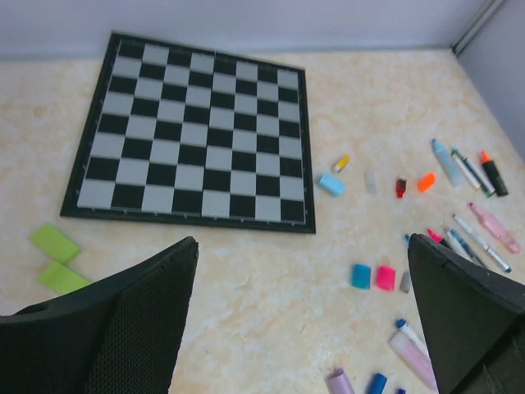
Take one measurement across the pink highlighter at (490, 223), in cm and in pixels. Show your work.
Physical span ~ 12.0 cm
Opposite edges: (470, 202), (518, 251)
Apparent span = sqrt((518 - 470)**2 + (251 - 202)**2) = 69 px
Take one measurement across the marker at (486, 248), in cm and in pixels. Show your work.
Physical span ~ 13.2 cm
Opposite edges: (454, 214), (509, 271)
Apparent span = sqrt((509 - 454)**2 + (271 - 214)**2) = 79 px
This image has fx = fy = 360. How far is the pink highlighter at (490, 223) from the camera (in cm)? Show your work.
Distance = focal length * physical span / apparent span = 360 * 12.0 / 69 = 62.6 cm
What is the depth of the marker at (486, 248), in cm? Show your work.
Distance = focal length * physical span / apparent span = 360 * 13.2 / 79 = 60.2 cm
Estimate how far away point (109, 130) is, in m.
0.475
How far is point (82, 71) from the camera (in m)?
0.525
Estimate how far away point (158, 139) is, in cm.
49.1
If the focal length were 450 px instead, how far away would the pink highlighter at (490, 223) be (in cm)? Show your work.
Distance = focal length * physical span / apparent span = 450 * 12.0 / 69 = 78.3 cm
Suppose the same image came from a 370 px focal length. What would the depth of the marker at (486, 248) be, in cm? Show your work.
Distance = focal length * physical span / apparent span = 370 * 13.2 / 79 = 61.8 cm
